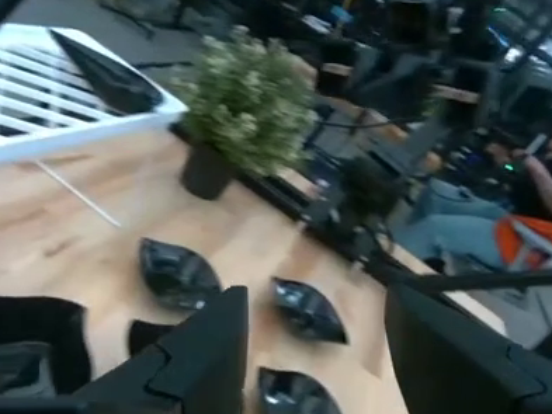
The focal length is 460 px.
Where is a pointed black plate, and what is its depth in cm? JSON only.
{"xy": [301, 413], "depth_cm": 39.6}
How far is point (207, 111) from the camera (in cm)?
54.8
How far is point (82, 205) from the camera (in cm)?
49.9
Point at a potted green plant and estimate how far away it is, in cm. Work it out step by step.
Position in the image: (242, 90)
Opposite edges: (236, 28), (251, 174)
Span in pixels = sqrt((251 - 236)^2 + (174 - 28)^2) = 147 px
Actual span: about 17.9 cm
Distance = focal length * actual span / span in pixels = 460 * 17.9 / 147 = 56.0 cm
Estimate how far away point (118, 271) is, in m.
0.452
